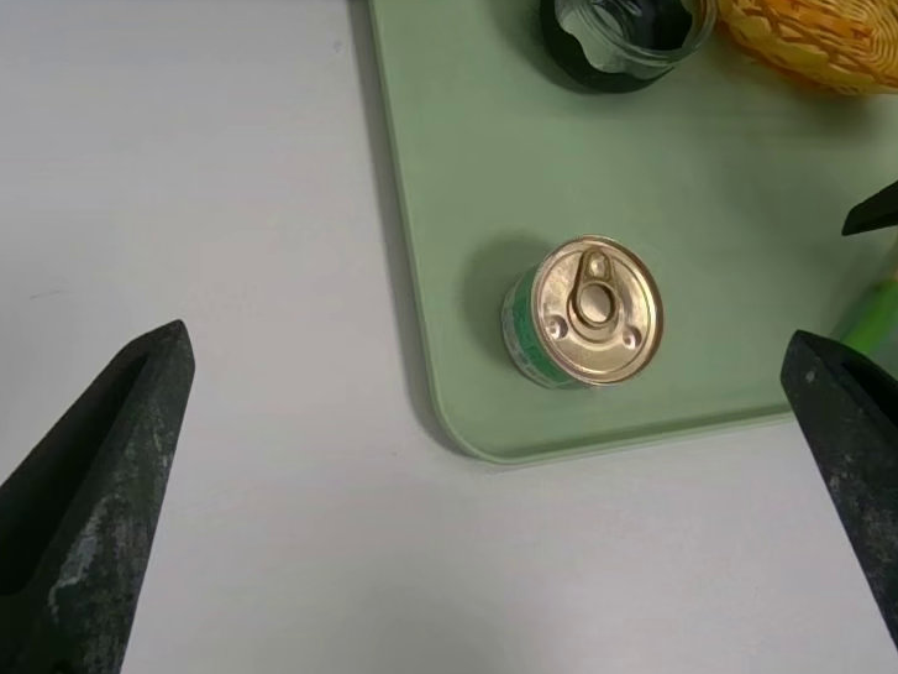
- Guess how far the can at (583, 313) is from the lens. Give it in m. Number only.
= 0.341
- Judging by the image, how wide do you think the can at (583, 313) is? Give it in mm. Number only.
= 70
